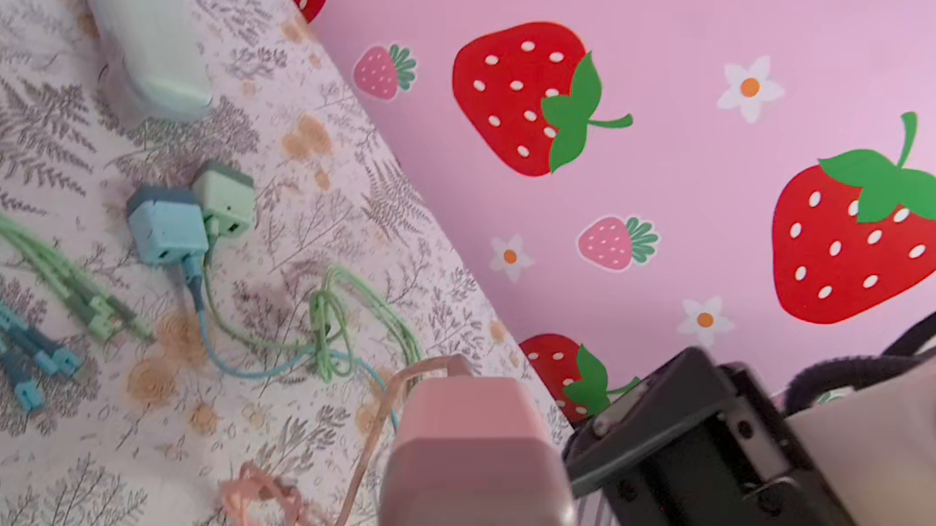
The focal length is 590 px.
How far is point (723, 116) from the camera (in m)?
0.647
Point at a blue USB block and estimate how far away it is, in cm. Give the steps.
Pixel: (164, 216)
Opposite edges: (157, 186), (175, 262)
Apparent size = sqrt((175 - 157)^2 + (262 - 186)^2) = 78 px
True size ≈ 5.0 cm
Distance from the camera = focal length * true size / apparent size = 590 * 5.0 / 78 = 37.8 cm
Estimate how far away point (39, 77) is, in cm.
40.7
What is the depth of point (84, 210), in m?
0.387
